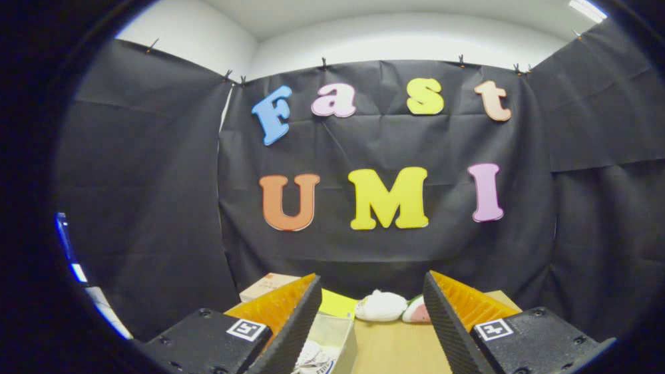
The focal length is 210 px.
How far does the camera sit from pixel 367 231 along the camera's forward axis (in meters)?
0.903

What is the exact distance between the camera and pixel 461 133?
0.835 m

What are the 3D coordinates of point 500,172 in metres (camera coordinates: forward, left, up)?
(0.765, -0.767, 0.083)

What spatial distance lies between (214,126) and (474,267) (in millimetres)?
1595

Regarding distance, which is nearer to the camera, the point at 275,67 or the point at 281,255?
the point at 281,255

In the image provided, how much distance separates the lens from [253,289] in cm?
67.7

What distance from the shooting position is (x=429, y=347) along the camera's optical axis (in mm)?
396

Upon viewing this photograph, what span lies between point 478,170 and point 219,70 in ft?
5.506

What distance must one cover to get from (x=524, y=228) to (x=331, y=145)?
106.2 centimetres

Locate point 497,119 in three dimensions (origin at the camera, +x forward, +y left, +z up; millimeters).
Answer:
(784, -800, 406)

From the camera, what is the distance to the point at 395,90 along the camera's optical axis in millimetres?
937

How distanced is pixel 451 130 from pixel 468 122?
0.109m

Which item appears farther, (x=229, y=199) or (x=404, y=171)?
(x=229, y=199)

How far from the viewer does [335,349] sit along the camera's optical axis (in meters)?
0.441

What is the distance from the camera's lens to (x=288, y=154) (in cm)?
103.4

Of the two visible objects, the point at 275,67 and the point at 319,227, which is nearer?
the point at 319,227

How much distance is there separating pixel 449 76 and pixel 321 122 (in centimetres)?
74.7

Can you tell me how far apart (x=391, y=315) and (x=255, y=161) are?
1010mm

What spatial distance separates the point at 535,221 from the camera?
2.213ft

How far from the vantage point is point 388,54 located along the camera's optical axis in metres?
1.009

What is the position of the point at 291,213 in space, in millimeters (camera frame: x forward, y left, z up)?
(992, 194, -142)
